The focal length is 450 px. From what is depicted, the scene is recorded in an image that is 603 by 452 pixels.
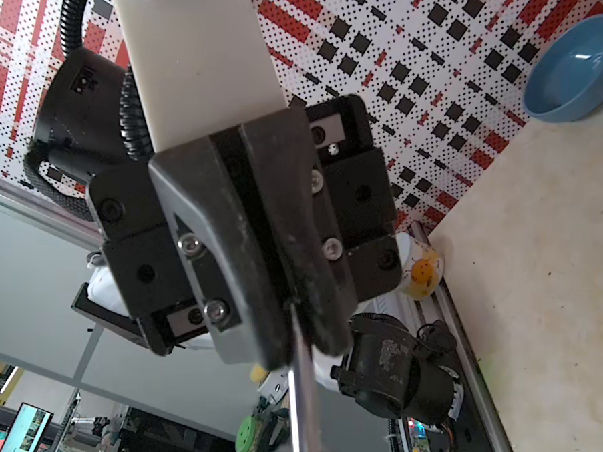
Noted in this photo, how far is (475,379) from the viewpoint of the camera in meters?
0.49

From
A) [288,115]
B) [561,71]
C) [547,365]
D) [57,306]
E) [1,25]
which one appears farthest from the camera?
[57,306]

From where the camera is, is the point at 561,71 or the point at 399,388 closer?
the point at 399,388

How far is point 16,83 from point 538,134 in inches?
28.18

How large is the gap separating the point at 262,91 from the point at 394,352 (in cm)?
33.8

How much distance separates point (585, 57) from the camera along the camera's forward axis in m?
0.54

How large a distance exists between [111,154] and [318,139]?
105 mm

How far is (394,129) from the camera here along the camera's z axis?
688 mm

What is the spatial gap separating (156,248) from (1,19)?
62.7 cm

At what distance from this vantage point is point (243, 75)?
154mm

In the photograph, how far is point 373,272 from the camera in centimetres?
16.2

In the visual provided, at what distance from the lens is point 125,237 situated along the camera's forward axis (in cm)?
14.8

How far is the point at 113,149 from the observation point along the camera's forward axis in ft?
0.69

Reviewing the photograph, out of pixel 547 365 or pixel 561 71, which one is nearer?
pixel 547 365

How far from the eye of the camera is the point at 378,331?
1.466ft

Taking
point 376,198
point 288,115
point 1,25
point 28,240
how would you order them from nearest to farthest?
1. point 288,115
2. point 376,198
3. point 1,25
4. point 28,240

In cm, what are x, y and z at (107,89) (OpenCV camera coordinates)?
(-9.0, -5.8, 21.2)

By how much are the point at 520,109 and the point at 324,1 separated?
319 millimetres

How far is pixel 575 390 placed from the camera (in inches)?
15.31

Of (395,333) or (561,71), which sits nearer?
(395,333)

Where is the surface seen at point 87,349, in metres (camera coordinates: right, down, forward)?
(-0.448, 0.245, 0.925)

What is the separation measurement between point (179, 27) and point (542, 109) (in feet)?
1.78

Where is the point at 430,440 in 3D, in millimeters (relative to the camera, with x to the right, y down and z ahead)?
(145, 227, 493)
